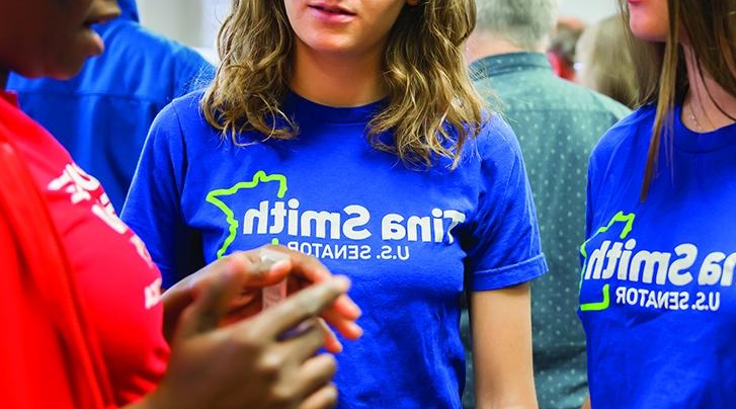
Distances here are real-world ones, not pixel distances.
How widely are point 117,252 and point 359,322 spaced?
550mm

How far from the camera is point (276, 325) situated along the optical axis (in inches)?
34.7

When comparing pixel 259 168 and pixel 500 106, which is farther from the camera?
pixel 500 106

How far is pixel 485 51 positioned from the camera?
2.59 metres

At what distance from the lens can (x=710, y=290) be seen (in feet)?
3.90

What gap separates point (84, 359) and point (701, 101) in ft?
2.52

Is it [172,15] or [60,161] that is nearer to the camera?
[60,161]

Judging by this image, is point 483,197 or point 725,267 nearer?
point 725,267

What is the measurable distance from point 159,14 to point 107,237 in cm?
611

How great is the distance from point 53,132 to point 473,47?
90cm

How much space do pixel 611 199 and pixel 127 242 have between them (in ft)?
2.05

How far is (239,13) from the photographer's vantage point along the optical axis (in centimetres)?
173

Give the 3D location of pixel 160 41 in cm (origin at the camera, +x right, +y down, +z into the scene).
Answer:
(-40, -32, 235)

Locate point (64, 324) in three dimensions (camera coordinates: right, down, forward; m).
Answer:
(-0.22, 0.09, 0.91)

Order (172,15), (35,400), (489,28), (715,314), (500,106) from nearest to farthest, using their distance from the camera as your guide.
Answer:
(35,400) → (715,314) → (500,106) → (489,28) → (172,15)

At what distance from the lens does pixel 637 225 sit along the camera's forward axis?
1.31 m

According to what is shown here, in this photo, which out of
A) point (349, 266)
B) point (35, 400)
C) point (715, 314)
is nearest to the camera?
point (35, 400)

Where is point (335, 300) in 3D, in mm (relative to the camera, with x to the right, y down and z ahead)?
(-25, 75, 941)

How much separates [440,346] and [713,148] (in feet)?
1.50

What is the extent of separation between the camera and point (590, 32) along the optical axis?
356 cm

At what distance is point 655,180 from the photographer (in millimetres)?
1334

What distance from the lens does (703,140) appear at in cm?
129

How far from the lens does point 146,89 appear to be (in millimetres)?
2305
